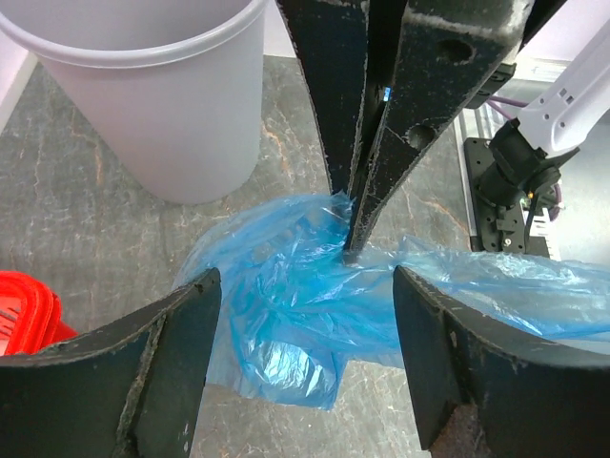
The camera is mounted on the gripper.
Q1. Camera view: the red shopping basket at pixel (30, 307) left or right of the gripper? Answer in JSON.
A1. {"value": "left"}

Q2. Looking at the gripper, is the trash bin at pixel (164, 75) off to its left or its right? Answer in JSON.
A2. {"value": "left"}

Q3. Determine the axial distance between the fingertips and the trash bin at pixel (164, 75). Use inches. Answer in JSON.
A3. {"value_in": 8.2}

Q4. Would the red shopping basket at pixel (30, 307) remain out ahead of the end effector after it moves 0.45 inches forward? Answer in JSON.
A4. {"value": true}

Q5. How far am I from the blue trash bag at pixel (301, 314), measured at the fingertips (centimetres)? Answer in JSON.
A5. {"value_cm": 2.1}

